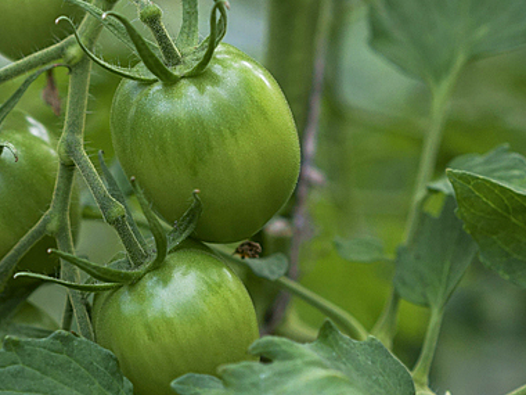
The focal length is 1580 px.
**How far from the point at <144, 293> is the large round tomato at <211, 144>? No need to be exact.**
Between the large round tomato at <211, 144> and the point at <144, 293>, the distance is 5 centimetres.

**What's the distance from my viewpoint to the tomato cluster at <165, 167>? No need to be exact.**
The tomato cluster at <165, 167> has a depth from the camera of 46 centimetres.

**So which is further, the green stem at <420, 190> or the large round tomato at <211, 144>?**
Out of the green stem at <420, 190> and the large round tomato at <211, 144>, the one further from the camera is the green stem.

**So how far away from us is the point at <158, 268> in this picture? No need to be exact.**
The depth of the point at <158, 268> is 46 centimetres.

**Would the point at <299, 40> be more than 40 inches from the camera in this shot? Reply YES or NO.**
NO.

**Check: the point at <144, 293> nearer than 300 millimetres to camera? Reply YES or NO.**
NO.

